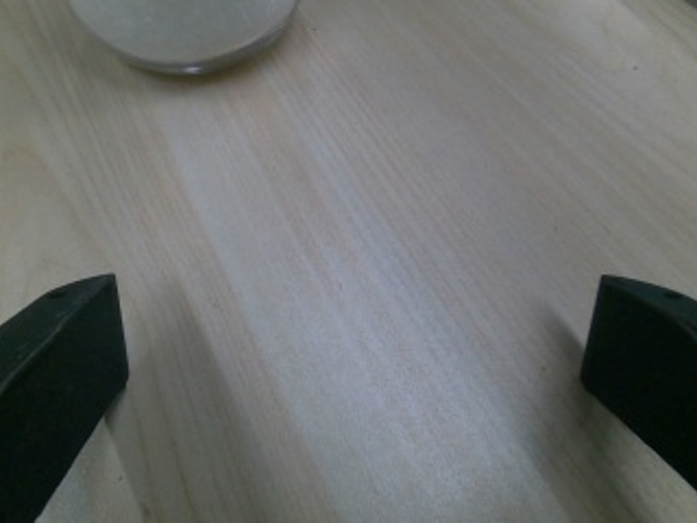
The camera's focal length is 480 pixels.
Checking: how far is the white jar at x=177, y=27 from my camera right now, in m? Return JSON. -> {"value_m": 0.169}
what is distance of pixel x=46, y=354 to the camera
Measure in m. Return JSON. -> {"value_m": 0.068}
distance from camera to pixel x=262, y=360, in m? Return JSON. -> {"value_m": 0.127}
I'm trying to figure out if pixel x=247, y=458 or pixel x=434, y=96 is closer to the camera. Which? Return JSON. -> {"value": "pixel x=247, y=458"}
Looking at this photo, what's the depth of pixel x=94, y=105, in m? Return JSON. -> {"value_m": 0.166}
Depth check: which is nearer the camera, pixel x=234, y=432 or pixel x=617, y=90? Return JSON. -> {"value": "pixel x=234, y=432"}
